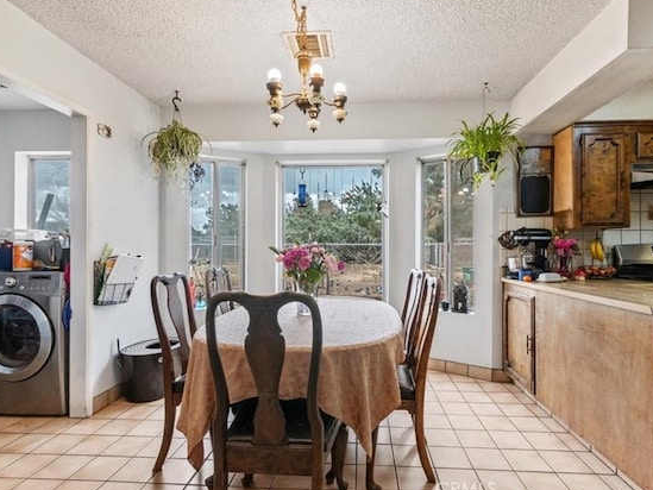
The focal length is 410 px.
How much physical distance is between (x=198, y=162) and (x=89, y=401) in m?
2.22

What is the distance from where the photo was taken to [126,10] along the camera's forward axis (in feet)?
7.57

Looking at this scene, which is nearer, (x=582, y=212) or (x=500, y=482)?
(x=500, y=482)

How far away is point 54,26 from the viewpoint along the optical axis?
2.53 m

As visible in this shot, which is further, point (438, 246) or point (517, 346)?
point (438, 246)

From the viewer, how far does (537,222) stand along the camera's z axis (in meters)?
3.48

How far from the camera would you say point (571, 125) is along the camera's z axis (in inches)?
123

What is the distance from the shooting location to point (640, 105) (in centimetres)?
308

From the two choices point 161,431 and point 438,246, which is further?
point 438,246

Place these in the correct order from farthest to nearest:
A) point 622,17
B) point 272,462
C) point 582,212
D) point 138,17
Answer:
point 582,212 → point 138,17 → point 622,17 → point 272,462

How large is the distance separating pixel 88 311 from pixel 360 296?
8.19ft

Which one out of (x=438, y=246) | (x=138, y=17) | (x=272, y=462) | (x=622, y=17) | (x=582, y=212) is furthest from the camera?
(x=438, y=246)

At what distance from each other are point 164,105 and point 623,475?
422 cm

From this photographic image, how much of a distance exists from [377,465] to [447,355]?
5.91 feet

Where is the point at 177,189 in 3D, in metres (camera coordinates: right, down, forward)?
(-1.39, -0.52, 3.92)

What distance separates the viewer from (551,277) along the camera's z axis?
9.69ft

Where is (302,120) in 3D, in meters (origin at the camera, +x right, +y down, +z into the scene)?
(-0.21, -1.12, 3.70)

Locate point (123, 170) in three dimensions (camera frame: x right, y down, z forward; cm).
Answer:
(-160, -59, 331)

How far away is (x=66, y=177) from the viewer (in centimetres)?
404

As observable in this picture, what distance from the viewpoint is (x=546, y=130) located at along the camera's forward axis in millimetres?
3301

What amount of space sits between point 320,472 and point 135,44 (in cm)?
272

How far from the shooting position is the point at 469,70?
2946 millimetres

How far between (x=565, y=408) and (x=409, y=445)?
38.9 inches
